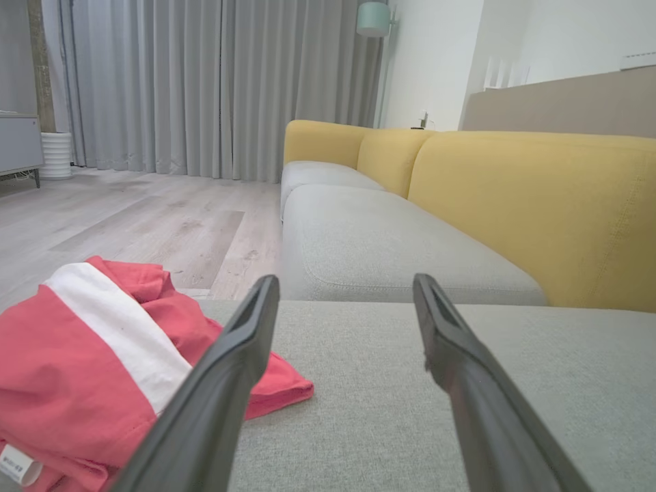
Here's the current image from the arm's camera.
For this photo, is the spot at pixel x=159, y=57 or the spot at pixel x=600, y=34 closer to the camera? Answer in JSON.
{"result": "spot at pixel x=600, y=34"}

I want to know how far the spot at pixel x=146, y=57 is from the camera. (in cm) Answer in JSON.
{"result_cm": 318}

What's the 3D distance the spot at pixel x=600, y=34 to the spot at pixel x=198, y=29 (cm)? Answer in JSON.
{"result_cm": 319}

Figure out whether the spot at pixel x=17, y=289 or the spot at pixel x=123, y=143 is nearer the camera. Answer in JSON.
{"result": "spot at pixel x=17, y=289"}

How far is the spot at pixel x=188, y=173 from where the picture was taken (cm)? Answer in JSON.
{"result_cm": 355}

Estimate depth: the spot at pixel x=198, y=29. (in cm) Answer in JSON.
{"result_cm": 317}

Let me check the distance from the spot at pixel x=17, y=289 to the spot at pixel x=146, y=57. (in cm) Answer in JSON.
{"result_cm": 285}

